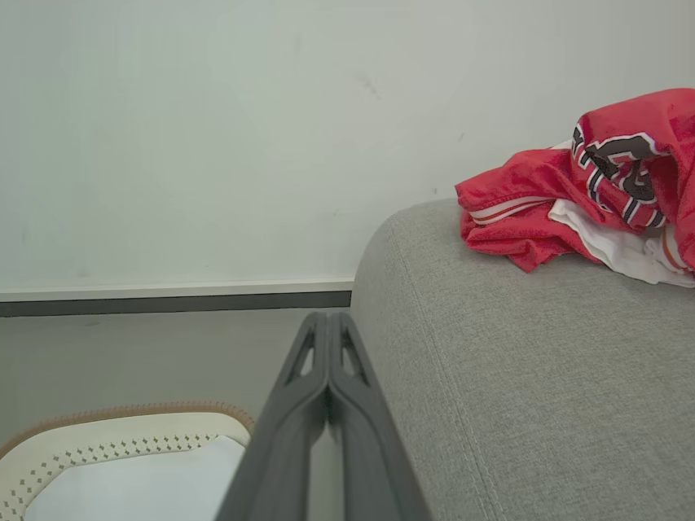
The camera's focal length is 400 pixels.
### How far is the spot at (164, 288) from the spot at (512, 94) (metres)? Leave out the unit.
0.728

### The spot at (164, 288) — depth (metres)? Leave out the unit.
0.796

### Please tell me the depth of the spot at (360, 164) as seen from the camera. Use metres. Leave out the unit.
0.709

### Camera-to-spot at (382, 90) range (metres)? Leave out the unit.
0.651

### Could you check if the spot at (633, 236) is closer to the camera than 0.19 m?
no

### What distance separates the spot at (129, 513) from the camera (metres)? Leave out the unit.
0.414

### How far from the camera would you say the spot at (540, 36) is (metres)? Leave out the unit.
0.628

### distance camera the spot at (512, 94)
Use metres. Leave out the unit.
0.669

